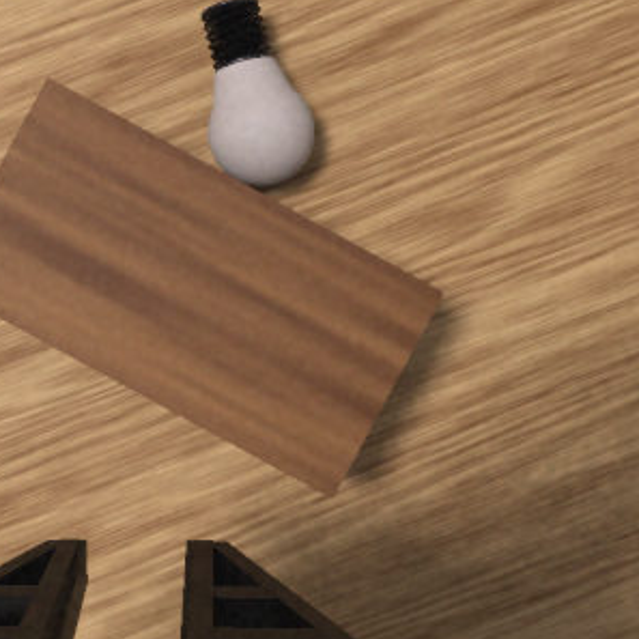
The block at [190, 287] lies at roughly 8.1 inches from the camera.
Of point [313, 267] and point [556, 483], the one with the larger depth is point [556, 483].
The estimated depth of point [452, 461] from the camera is 10.0 inches.
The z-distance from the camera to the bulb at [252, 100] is 8.8 inches.
